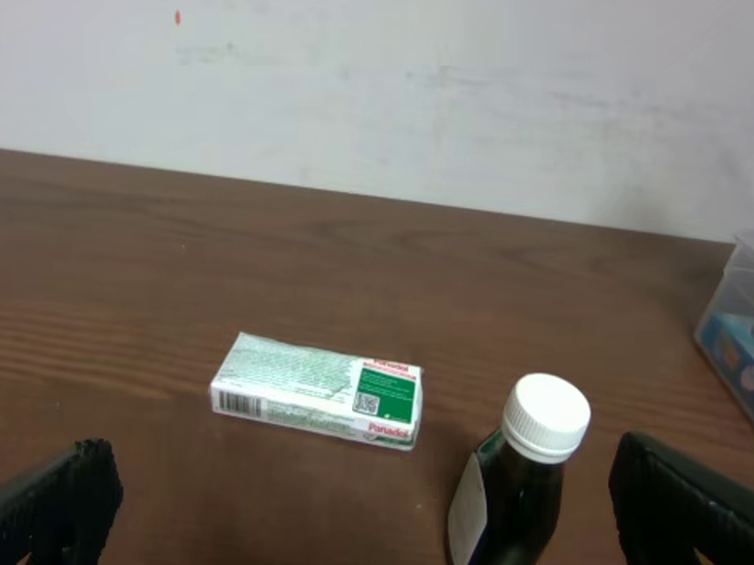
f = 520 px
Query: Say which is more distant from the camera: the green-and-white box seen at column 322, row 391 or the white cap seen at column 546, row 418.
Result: The green-and-white box
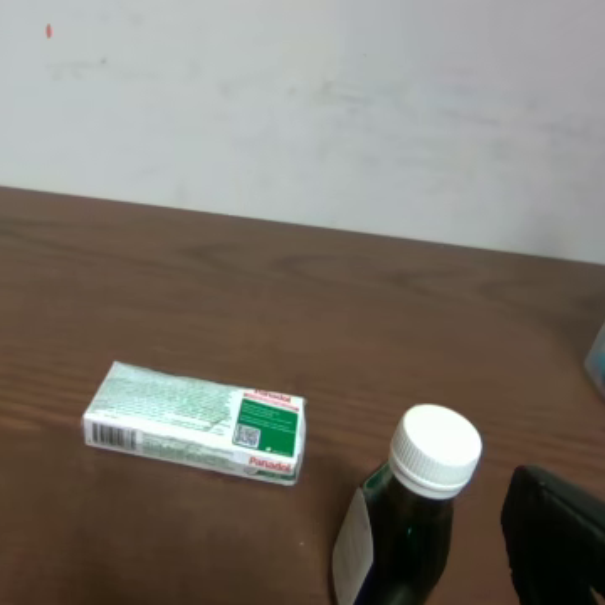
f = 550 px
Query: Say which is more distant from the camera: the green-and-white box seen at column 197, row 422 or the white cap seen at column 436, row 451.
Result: The green-and-white box
